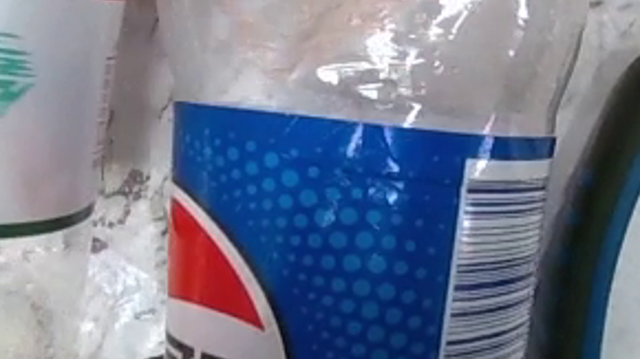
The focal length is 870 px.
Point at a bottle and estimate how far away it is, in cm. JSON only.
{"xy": [396, 183], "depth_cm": 10.8}
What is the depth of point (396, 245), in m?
0.110
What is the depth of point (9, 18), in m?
0.116
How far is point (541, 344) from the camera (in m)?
0.173
